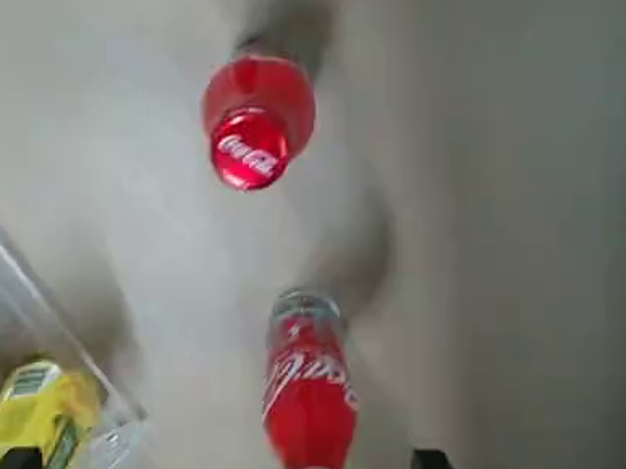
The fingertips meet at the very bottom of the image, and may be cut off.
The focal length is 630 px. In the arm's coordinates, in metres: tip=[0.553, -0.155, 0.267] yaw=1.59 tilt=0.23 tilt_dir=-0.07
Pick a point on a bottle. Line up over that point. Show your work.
Bottle: at (311, 403)
Where the gripper would land: (266, 187)
Error right in the image ≈ 0.026 m
Error up in the image ≈ -0.086 m
Image right, in the arm's axes = (cos(yaw), sin(yaw)) = (cos(1.59), sin(1.59)) = (-0.019, 1.000)
Image up, in the arm's axes = (-sin(yaw), cos(yaw)) = (-1.000, -0.019)
Move = error right · image right + error up · image up = 0.026 · (-0.019, 1.000) + (-0.086) · (-1.000, -0.019) = (0.086, 0.028) m
Target = tip + move = (0.553, -0.155) + (0.086, 0.028) = (0.639, -0.127) m
Distance to move = √(0.086² + 0.028²) = 0.090 m
Lined up to begin with (within 0.02 m)? 0.090 ≥ 0.02, so no
